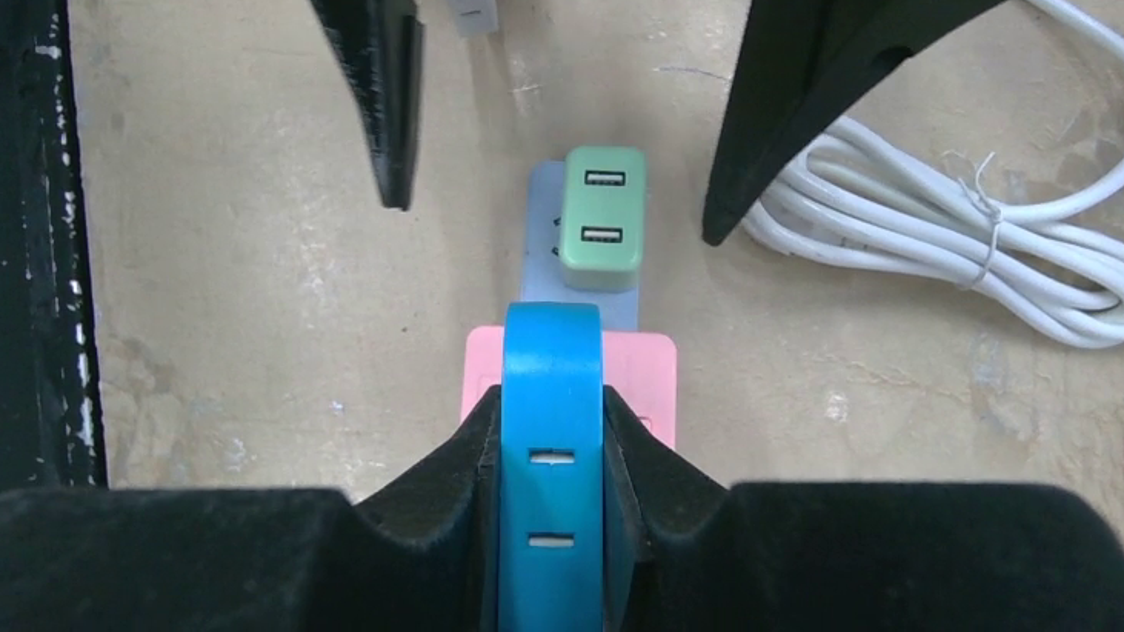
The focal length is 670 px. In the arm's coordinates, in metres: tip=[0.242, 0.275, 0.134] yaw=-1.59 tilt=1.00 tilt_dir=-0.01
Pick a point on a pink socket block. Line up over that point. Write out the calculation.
Pink socket block: at (638, 351)
Where the gripper would land: (554, 390)
Gap right in the image ≈ 0.023 m
Gap up in the image ≈ 0.011 m
Image right, in the arm's axes = (cos(yaw), sin(yaw)) = (cos(-1.59), sin(-1.59)) = (-0.019, -1.000)
Image up, in the arm's axes = (-sin(yaw), cos(yaw)) = (1.000, -0.019)
Move = gap right * image right + gap up * image up = 0.023 * (-0.019, -1.000) + 0.011 * (1.000, -0.019) = (0.011, -0.023) m
Goal = tip + move = (0.242, 0.275) + (0.011, -0.023) = (0.253, 0.252) m
Length of the move = sqrt(0.011^2 + (-0.023)^2) = 0.025 m
Lined up already (within 0.02 m)? 0.025 >= 0.02, so no
